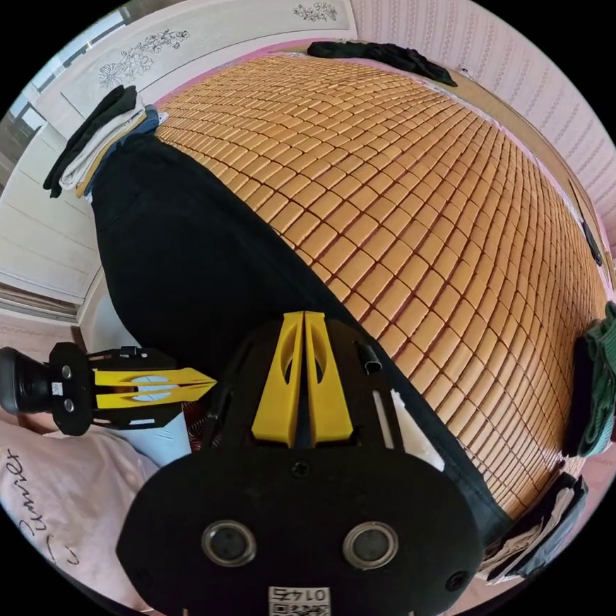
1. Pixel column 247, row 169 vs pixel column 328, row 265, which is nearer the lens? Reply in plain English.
I'd say pixel column 328, row 265.
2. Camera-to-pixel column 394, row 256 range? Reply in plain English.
I'd say 19.5 centimetres.
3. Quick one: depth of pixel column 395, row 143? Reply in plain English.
That's 23.5 centimetres.
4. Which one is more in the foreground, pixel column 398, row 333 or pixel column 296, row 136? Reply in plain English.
pixel column 398, row 333
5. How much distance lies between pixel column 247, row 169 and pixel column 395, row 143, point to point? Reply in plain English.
Somewhere around 23.4 centimetres.
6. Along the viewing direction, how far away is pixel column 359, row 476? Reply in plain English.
It's roughly 4.0 centimetres from the lens.
